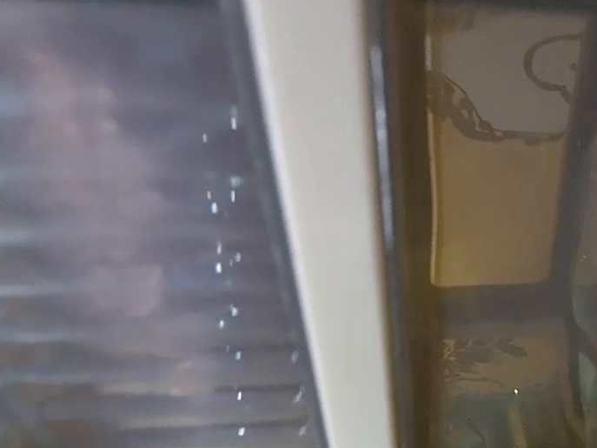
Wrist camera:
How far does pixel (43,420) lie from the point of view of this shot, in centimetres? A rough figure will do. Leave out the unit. 9
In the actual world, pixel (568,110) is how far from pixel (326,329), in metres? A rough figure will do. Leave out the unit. 0.04
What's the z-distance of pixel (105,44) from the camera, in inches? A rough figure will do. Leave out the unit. 2
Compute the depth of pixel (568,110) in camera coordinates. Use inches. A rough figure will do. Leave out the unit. 2
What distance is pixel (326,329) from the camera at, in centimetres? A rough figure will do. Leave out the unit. 7
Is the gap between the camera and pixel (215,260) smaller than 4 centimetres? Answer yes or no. No.
